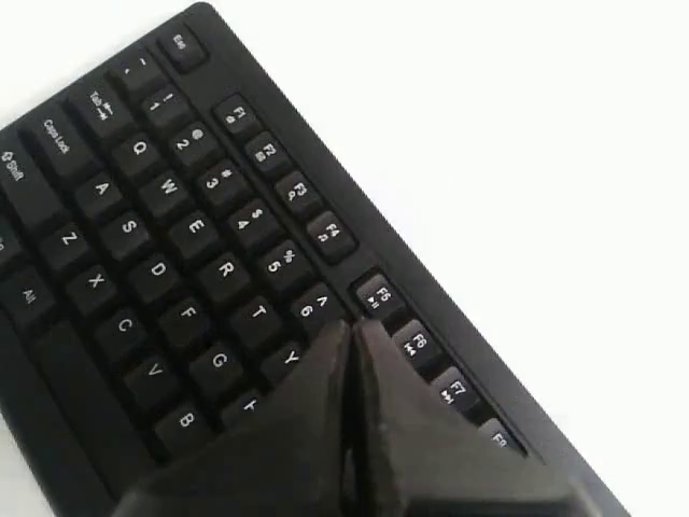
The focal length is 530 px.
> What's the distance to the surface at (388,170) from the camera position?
I'd say 209 mm.
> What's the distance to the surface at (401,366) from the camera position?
I'd say 93 mm.
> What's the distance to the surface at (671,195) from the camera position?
I'd say 220 mm.
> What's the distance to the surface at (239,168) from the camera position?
I'd say 193 mm.
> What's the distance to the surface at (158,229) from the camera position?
I'd say 188 mm.
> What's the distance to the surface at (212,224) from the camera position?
I'd say 187 mm.
